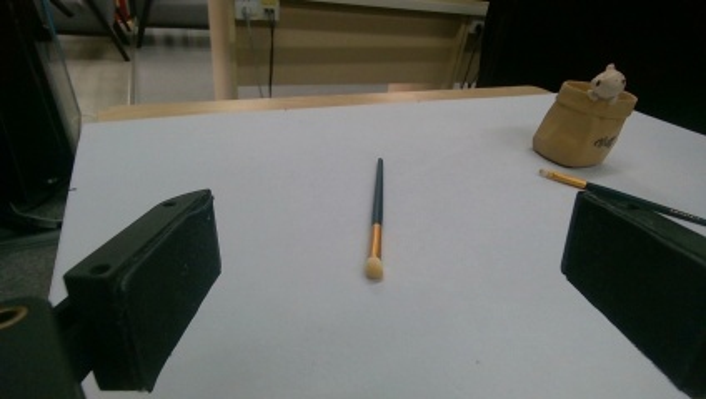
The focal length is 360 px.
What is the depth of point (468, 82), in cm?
195.8
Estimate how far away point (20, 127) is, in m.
1.069
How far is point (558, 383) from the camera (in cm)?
17.8
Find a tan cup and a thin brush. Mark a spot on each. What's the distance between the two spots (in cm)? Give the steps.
Tan cup: pixel (576, 133), depth ~ 37.5 cm
Thin brush: pixel (575, 182), depth ~ 35.7 cm
Difference across the image ~ 5.3 cm
Depth difference = 37.5 - 35.7 = 1.8 cm
Total distance = sqrt(difference across the image**2 + depth difference**2) = sqrt(5.3**2 + 1.8**2) = 5.6 cm
